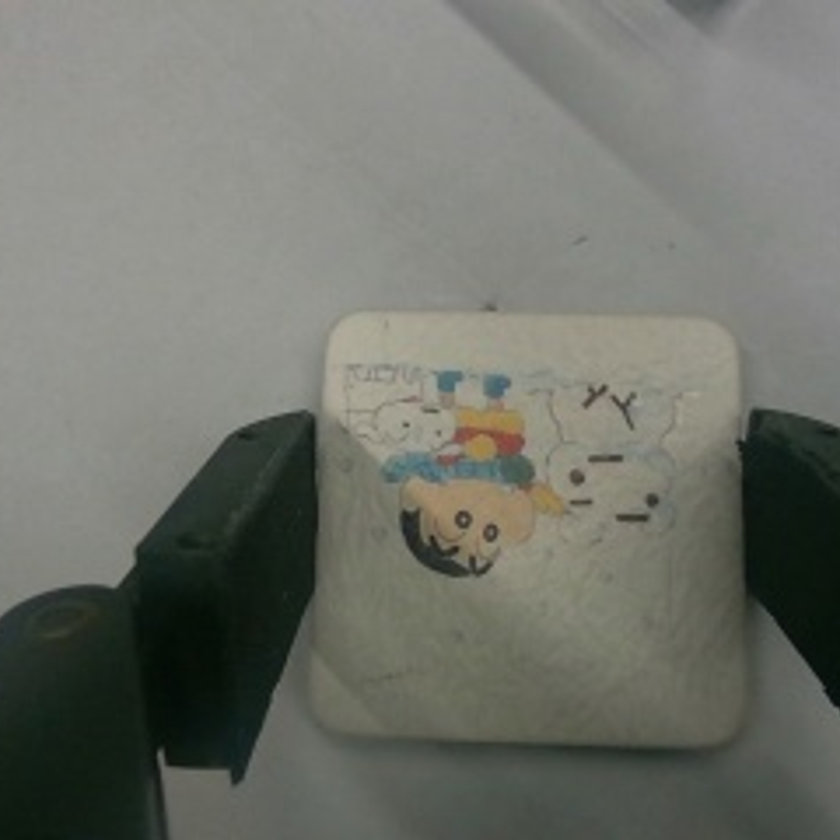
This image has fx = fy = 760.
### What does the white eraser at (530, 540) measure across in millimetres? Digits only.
51

